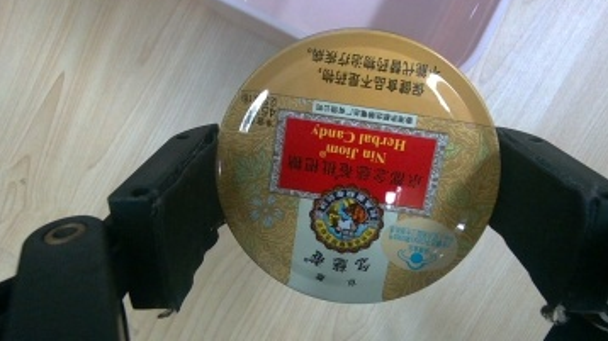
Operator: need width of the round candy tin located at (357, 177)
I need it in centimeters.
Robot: 6.7 centimeters or so.
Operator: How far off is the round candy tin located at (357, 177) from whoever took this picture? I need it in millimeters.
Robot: It's roughly 87 millimeters from the lens.
